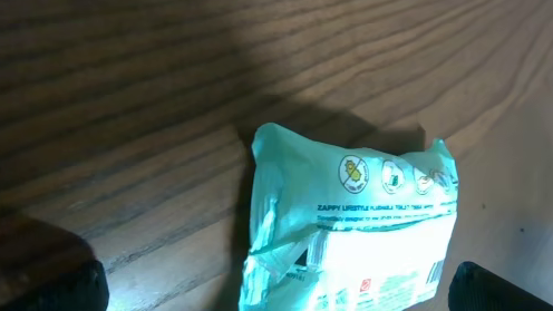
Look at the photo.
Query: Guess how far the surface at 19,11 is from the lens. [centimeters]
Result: 7.9 centimeters.
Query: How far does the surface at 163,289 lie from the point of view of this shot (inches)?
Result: 4.3 inches.
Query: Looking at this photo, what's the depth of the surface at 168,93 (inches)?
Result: 4.1 inches.
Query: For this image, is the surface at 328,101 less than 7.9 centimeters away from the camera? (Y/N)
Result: N.
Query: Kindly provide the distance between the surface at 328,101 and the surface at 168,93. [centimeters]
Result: 6.5 centimeters.
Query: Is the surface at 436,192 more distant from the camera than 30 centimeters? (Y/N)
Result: N.
